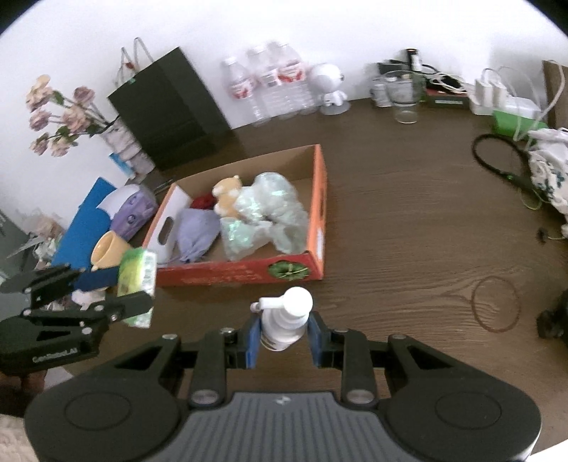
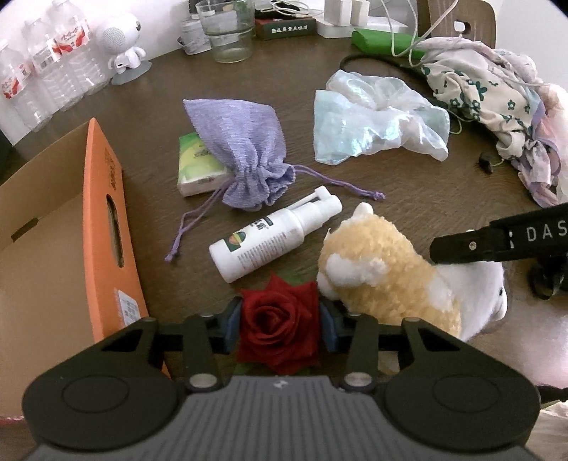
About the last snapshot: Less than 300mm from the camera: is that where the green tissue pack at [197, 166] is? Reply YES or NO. YES
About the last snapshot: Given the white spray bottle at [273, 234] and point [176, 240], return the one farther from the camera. point [176, 240]
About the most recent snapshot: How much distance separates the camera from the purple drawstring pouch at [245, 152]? approx. 194mm
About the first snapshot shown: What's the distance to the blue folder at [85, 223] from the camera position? approx. 555mm
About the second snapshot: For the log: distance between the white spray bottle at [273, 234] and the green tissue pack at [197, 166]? approx. 95mm
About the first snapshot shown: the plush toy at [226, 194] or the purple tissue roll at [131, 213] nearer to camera the plush toy
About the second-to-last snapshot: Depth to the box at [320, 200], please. approx. 385mm
